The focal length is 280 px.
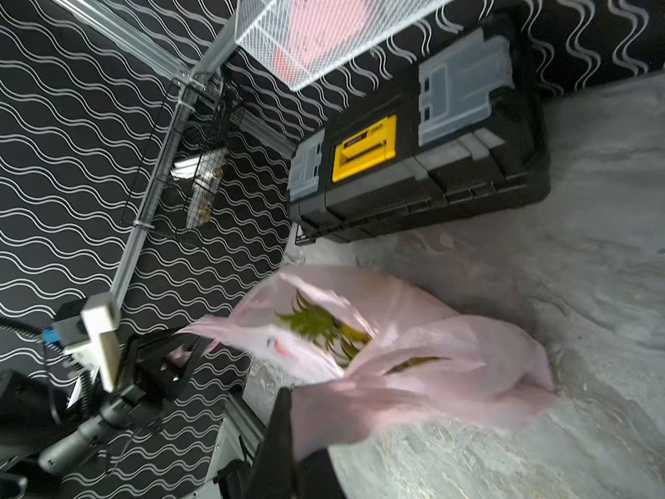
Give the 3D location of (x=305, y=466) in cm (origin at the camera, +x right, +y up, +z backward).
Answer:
(-0.7, -4.6, -6.3)

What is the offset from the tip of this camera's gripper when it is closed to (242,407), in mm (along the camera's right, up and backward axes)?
(-241, -359, -659)

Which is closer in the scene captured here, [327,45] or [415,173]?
[327,45]

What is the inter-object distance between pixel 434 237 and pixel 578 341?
22.9 cm

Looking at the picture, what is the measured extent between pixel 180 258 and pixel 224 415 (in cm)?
46.1

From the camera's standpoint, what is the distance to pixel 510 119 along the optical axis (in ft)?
1.081

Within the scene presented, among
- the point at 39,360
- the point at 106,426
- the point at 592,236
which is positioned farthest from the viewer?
the point at 39,360

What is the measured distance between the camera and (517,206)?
0.453m

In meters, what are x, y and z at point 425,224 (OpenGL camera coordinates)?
(0.165, 0.043, -0.533)

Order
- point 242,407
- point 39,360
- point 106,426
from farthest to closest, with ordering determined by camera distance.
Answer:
point 242,407 > point 39,360 > point 106,426

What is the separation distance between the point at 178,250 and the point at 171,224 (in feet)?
0.214

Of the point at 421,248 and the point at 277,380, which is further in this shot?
the point at 277,380

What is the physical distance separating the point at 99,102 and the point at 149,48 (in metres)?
0.160

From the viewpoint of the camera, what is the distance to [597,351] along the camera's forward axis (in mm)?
366

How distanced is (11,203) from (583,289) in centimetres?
91.5

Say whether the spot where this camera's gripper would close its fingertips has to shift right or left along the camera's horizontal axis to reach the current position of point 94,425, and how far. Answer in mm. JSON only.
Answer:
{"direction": "left", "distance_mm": 241}

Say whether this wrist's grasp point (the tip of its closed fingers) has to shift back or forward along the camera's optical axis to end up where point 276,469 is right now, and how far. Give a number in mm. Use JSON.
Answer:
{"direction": "back", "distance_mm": 33}

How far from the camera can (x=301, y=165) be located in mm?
568

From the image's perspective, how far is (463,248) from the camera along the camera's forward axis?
0.497m

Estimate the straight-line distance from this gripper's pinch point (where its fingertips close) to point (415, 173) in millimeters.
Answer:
355

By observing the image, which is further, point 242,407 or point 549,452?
point 242,407

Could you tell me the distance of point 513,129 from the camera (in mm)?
331

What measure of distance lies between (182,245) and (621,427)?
31.26 inches

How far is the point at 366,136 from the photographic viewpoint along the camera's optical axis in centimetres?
46.3

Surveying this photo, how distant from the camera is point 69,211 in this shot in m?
0.506

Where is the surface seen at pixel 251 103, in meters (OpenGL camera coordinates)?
(-0.221, 0.366, -0.720)

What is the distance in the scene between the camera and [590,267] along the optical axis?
1.285 feet
